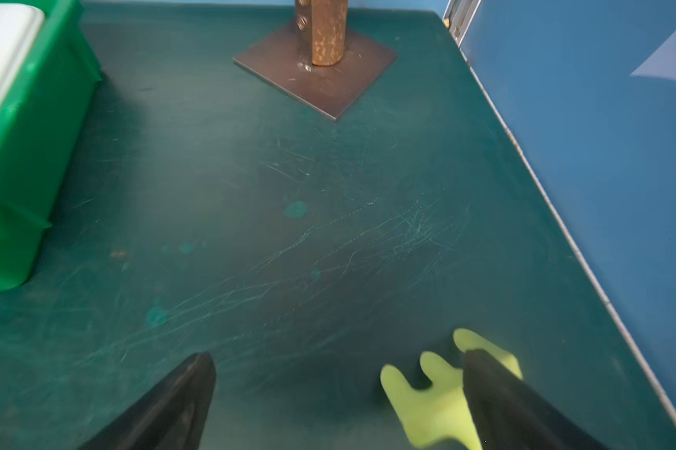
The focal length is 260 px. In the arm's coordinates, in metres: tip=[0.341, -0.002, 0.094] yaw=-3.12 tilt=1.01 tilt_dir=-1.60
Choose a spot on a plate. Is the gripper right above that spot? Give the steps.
Plate: at (314, 72)
Where the gripper would land: (322, 382)
Offset right in the picture ~ -0.019 m
Offset up in the picture ~ 0.288 m
Picture right, in the arm's axes = (cos(yaw), sin(yaw)) = (cos(-3.12), sin(-3.12)) = (-1.000, -0.022)
Picture up, in the arm's axes = (-sin(yaw), cos(yaw)) = (0.022, -1.000)
Move = offset right * picture right + offset up * picture up = -0.019 * (-1.000, -0.022) + 0.288 * (0.022, -1.000) = (0.025, -0.288) m
Goal = tip + move = (0.341, -0.002) + (0.025, -0.288) = (0.366, -0.290) m
Distance to move = sqrt(0.025**2 + (-0.288)**2) = 0.289 m
Lined up (within 0.02 m)? 0.289 >= 0.02, so no
